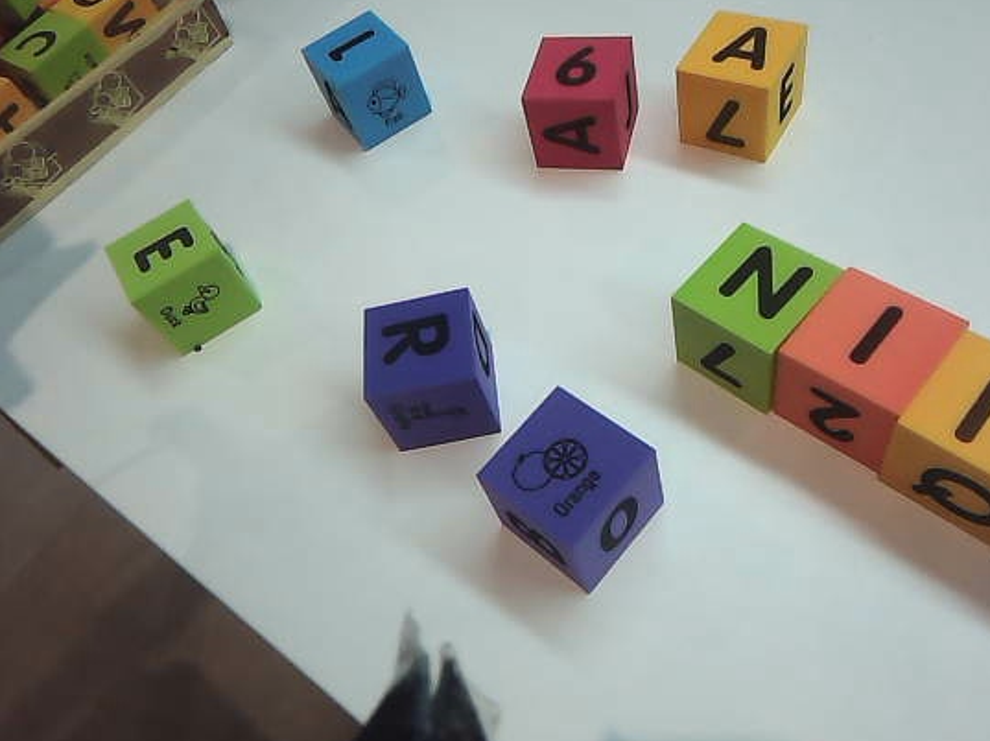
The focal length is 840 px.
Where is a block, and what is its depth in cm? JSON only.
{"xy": [742, 82], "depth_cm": 42.5}
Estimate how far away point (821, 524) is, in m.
0.350
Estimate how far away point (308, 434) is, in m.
0.428
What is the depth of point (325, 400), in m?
0.437
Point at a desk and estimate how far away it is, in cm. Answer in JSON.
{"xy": [777, 651], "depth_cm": 32.8}
